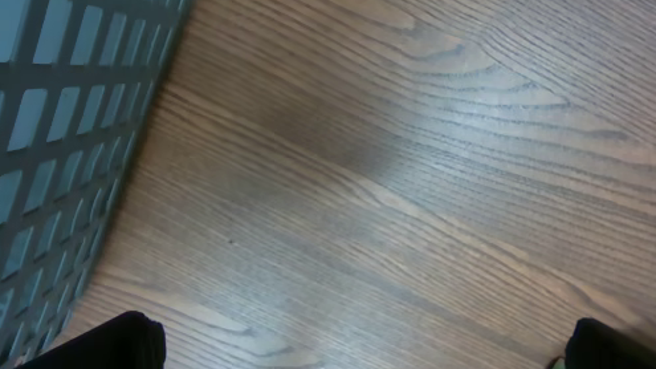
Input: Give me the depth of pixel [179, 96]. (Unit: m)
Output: Approx. 0.335 m
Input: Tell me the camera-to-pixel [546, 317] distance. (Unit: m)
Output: Approx. 0.351 m
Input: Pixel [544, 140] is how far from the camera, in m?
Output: Approx. 0.320 m
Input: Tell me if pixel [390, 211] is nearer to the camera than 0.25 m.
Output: No
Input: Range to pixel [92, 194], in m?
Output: Approx. 0.276 m
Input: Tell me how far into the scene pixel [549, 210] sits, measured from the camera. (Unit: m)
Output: Approx. 0.331 m
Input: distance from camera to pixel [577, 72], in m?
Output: Approx. 0.307 m
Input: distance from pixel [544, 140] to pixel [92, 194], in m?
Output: Approx. 0.317 m
